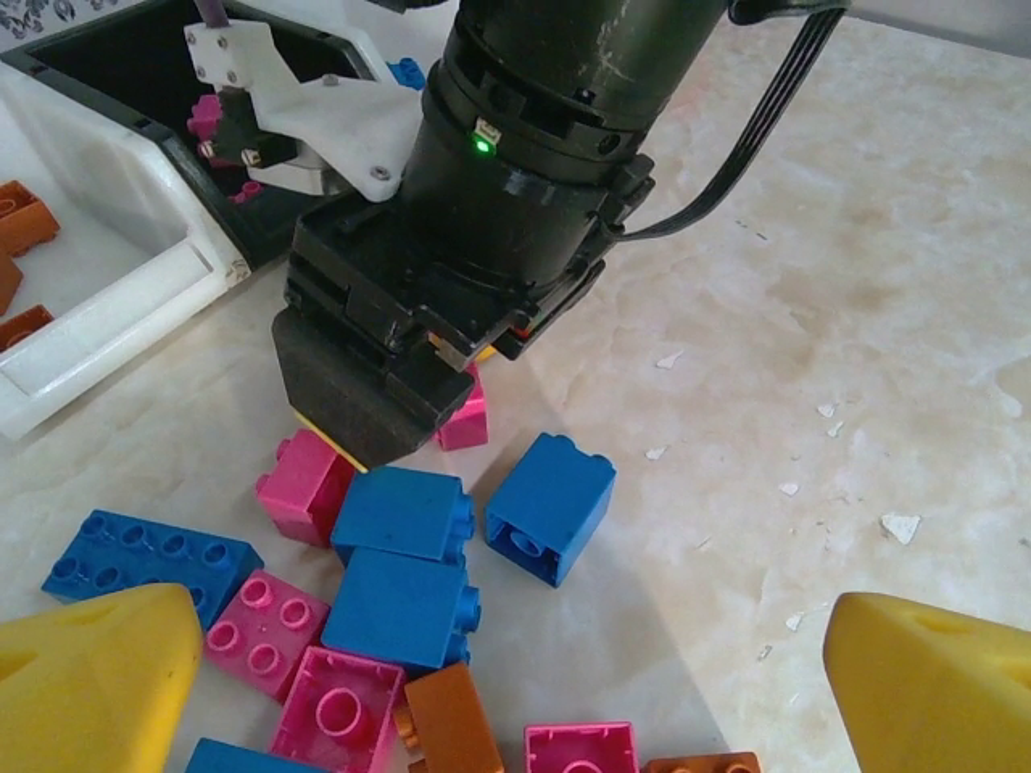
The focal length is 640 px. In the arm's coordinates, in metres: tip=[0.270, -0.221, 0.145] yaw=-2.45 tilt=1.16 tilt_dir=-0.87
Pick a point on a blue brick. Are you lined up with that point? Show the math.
Blue brick: at (406, 611)
Spot straight below the gripper: (508, 759)
Gap right in the picture ≈ -0.031 m
Gap up in the picture ≈ 0.040 m
Picture right, in the arm's axes = (cos(yaw), sin(yaw)) = (cos(-2.45), sin(-2.45)) = (-0.770, -0.638)
Picture up, in the arm's axes = (-sin(yaw), cos(yaw)) = (0.638, -0.770)
Move = gap right · picture right + gap up · picture up = -0.031 · (-0.770, -0.638) + 0.040 · (0.638, -0.770) = (0.049, -0.011) m
Goal = tip + move = (0.270, -0.221) + (0.049, -0.011) = (0.319, -0.232) m
Length of the move = √(0.049² + (-0.011)²) = 0.050 m
Lined up (within 0.02 m)? 0.050 ≥ 0.02, so no
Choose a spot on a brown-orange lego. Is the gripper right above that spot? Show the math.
Brown-orange lego: at (442, 723)
Spot straight below the gripper: (508, 759)
Gap right in the picture ≈ -0.019 m
Gap up in the picture ≈ 0.009 m
Picture right, in the arm's axes = (cos(yaw), sin(yaw)) = (cos(-2.45), sin(-2.45)) = (-0.770, -0.638)
Picture up, in the arm's axes = (-sin(yaw), cos(yaw)) = (0.638, -0.770)
Move = gap right · picture right + gap up · picture up = -0.019 · (-0.770, -0.638) + 0.009 · (0.638, -0.770) = (0.020, 0.005) m
Goal = tip + move = (0.270, -0.221) + (0.020, 0.005) = (0.290, -0.216) m
Length of the move = √(0.020² + 0.005²) = 0.021 m
Lined up (within 0.02 m)? 0.021 ≥ 0.02, so no
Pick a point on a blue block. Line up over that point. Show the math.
Blue block: at (550, 506)
Spot straight below the gripper: (508, 759)
Gap right in the picture ≈ 0.013 m
Gap up in the picture ≈ 0.077 m
Picture right, in the arm's axes = (cos(yaw), sin(yaw)) = (cos(-2.45), sin(-2.45)) = (-0.770, -0.638)
Picture up, in the arm's axes = (-sin(yaw), cos(yaw)) = (0.638, -0.770)
Move = gap right · picture right + gap up · picture up = 0.013 · (-0.770, -0.638) + 0.077 · (0.638, -0.770) = (0.039, -0.068) m
Goal = tip + move = (0.270, -0.221) + (0.039, -0.068) = (0.309, -0.289) m
Length of the move = √(0.039² + (-0.068)²) = 0.078 m
Lined up already (within 0.02 m)? 0.078 ≥ 0.02, so no
